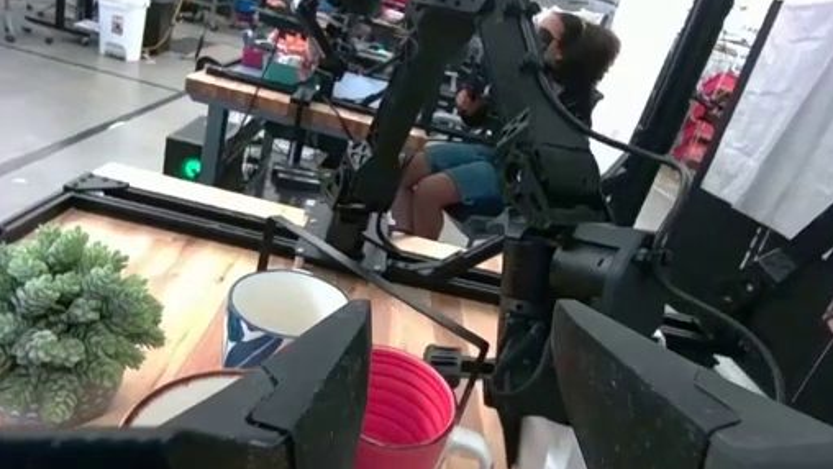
Give the lateral move that would center the gripper on the blue mug.
A) right: 11.0 cm
B) left: 11.0 cm
B) left: 11.0 cm
To grab the spiky green potted plant, do I steer left or right?
A) right
B) left
B) left
Project the fingertip-to-blue mug vector onto the approach axis: how long is it?
A) 14.5 cm
B) 23.9 cm
C) 64.5 cm
D) 39.2 cm
B) 23.9 cm
Find the depth of the spiky green potted plant.
A) 130.7 cm
B) 67.1 cm
C) 17.7 cm
D) 34.4 cm
D) 34.4 cm
